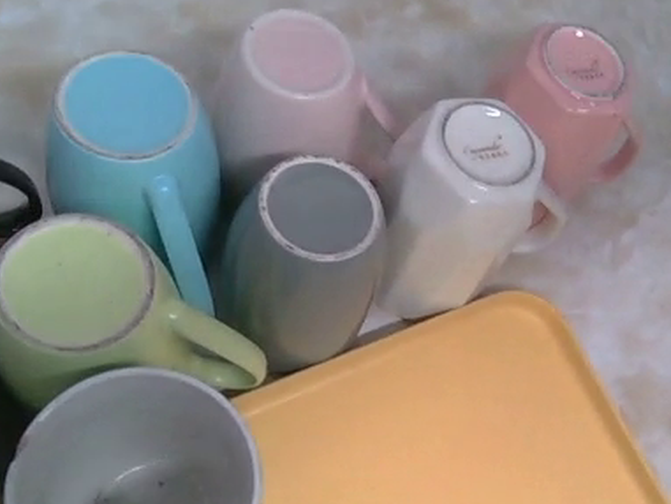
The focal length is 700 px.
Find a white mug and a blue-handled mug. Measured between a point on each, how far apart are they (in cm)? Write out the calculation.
White mug: pixel (460, 187), depth ≈ 30.4 cm
Blue-handled mug: pixel (132, 150), depth ≈ 27.7 cm
Gap across the image ≈ 13.5 cm
Depth gap = 30.4 - 27.7 = 2.7 cm
Distance = √(gap across the image² + depth gap²) = √(13.5² + 2.7²) = 13.8 cm
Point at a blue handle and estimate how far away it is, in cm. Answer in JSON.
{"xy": [164, 196], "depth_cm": 28.8}
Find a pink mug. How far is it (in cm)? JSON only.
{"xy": [566, 85], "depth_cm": 34.1}
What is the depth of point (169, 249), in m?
0.299
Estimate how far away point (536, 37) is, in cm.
35.1
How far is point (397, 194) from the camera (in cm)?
32.8
